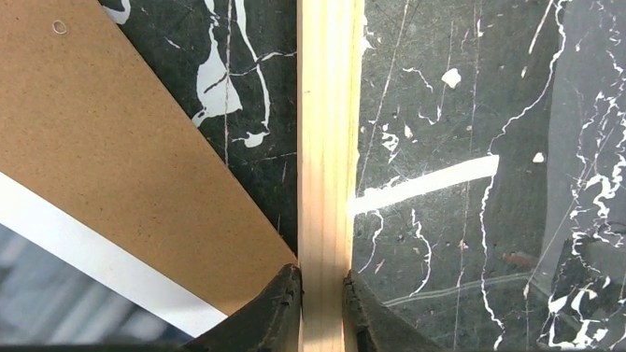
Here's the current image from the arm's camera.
[request] Compared with the jaws, is the brown backing board at 58,106 on the left or the right?
[reply] Left.
[request] What's the approach-axis offset to the brown backing board at 58,106 from the fingertips?
[reply] Approximately 2.6 centimeters.
